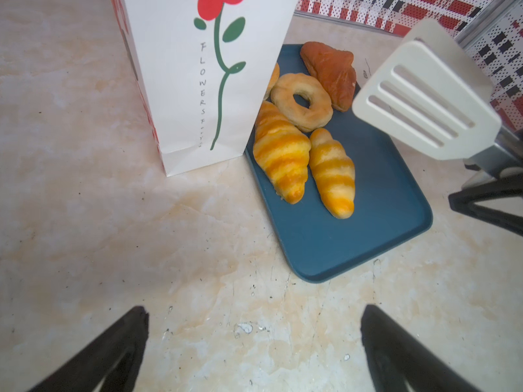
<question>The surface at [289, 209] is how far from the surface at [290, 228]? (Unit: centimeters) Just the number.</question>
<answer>2.6</answer>
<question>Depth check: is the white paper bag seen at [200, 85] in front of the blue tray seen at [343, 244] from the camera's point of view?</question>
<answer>yep</answer>
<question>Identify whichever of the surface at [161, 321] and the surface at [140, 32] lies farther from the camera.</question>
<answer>surface at [161, 321]</answer>
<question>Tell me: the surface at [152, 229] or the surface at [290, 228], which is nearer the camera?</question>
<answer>surface at [152, 229]</answer>
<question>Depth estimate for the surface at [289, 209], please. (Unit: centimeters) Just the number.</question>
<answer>31.1</answer>
